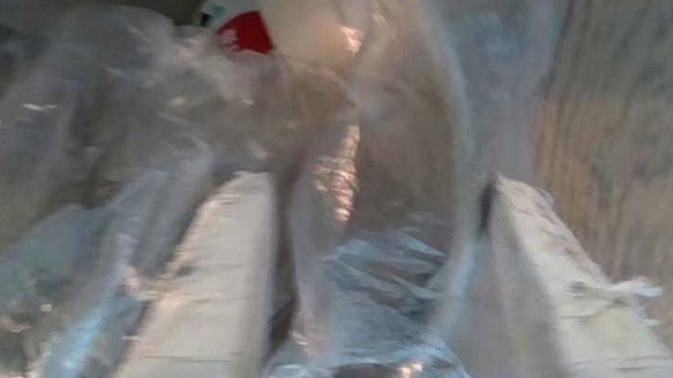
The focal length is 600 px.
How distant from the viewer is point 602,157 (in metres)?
0.411

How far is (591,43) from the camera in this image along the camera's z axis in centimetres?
38.2

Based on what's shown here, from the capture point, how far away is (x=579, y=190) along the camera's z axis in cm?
42.6

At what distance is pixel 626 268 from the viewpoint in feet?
1.430

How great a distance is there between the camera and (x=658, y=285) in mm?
439

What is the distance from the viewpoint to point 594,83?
392 mm

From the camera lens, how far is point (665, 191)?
40.8 cm

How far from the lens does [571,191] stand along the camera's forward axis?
0.427 meters

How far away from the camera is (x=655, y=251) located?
42.9cm
